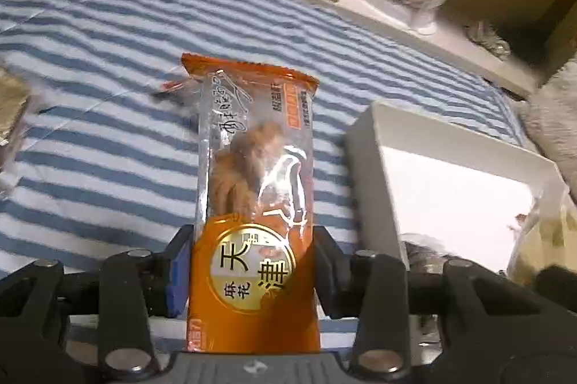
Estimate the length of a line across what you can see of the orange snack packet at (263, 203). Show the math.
Actual span ≈ 3.8 cm
Edge pixels: (197, 203), (312, 203)
Span in pixels = 312 − 197 = 115 px
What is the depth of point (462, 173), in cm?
44.1
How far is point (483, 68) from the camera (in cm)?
63.8
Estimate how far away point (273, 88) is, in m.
0.17
